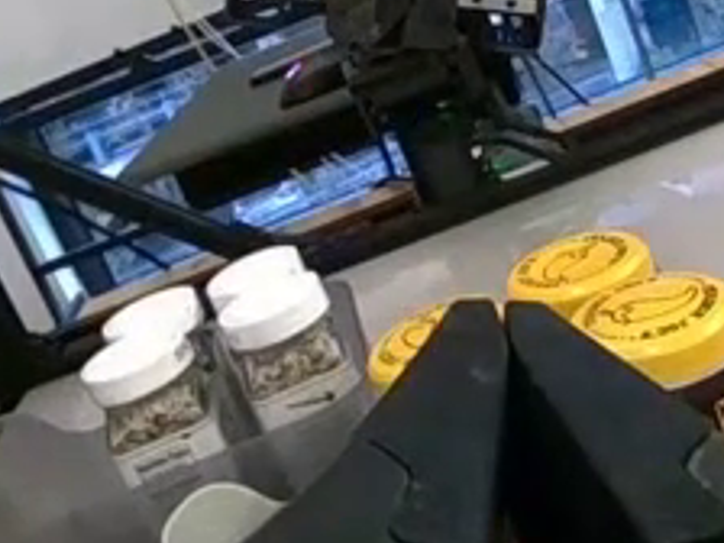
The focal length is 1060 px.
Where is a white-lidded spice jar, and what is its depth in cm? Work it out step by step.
Pixel: (295, 366)
Endpoints: (262, 286), (313, 412)
Span in the image = sqrt((313 - 262)^2 + (412 - 286)^2) = 136 px
True span: about 5.5 cm
Distance = focal length * true span / span in the image = 1060 * 5.5 / 136 = 42.9 cm
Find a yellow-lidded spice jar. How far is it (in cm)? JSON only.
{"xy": [667, 321], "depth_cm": 28.4}
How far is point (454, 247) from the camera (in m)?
0.737
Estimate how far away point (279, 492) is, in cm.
39.3
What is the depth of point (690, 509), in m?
0.064
